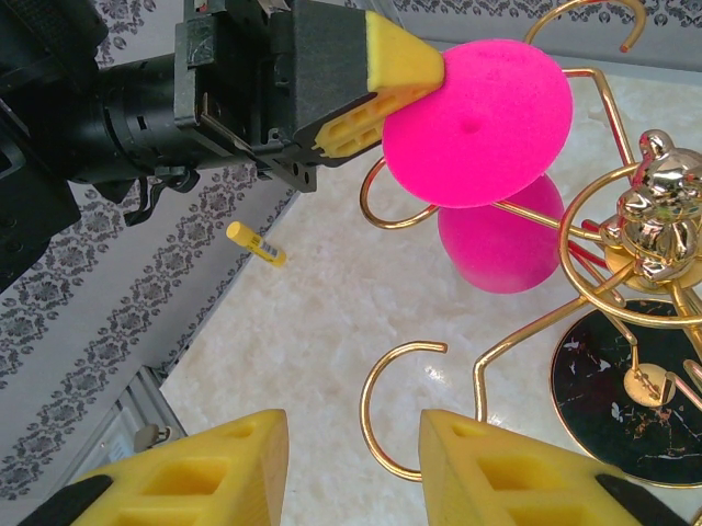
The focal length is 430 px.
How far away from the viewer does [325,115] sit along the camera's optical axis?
17.5 centimetres

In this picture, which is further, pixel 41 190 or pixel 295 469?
pixel 295 469

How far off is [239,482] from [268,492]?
1.4 centimetres

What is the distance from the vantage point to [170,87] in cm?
19.4

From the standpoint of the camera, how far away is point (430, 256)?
54.1 cm

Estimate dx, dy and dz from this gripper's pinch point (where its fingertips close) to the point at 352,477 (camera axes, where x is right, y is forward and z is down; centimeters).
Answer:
(0.1, 38.2, 19.7)

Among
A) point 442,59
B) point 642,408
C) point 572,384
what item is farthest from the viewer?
point 572,384

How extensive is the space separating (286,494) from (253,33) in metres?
0.49

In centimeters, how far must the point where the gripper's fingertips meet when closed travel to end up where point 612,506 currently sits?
5.0

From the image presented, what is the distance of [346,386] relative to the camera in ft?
1.73

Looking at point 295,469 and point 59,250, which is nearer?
point 295,469

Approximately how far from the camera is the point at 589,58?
1.808ft

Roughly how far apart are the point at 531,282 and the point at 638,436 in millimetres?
186

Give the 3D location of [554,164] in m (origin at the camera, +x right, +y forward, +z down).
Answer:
(0.239, 0.506, -0.121)

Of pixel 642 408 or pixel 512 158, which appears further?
pixel 642 408

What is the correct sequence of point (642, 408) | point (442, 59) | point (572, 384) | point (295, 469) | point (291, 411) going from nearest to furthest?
point (442, 59)
point (642, 408)
point (572, 384)
point (295, 469)
point (291, 411)

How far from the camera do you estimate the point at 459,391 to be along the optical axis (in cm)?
45.6

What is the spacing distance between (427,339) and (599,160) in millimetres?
279

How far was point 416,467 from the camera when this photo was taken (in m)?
0.45

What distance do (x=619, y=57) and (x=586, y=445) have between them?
0.46 metres

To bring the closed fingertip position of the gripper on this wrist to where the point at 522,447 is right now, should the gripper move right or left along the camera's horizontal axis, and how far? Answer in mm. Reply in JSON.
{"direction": "right", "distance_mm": 28}

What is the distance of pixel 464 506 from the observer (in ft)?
0.20

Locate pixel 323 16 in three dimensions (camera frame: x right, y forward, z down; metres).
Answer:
(-0.012, 0.178, -0.104)

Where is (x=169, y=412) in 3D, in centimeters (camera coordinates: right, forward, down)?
(-28.0, 66.1, 22.4)

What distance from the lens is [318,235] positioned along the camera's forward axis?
0.66 meters

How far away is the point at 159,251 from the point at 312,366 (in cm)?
31.6

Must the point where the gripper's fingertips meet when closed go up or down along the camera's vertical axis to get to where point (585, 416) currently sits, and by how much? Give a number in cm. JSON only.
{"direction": "down", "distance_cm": 9.5}
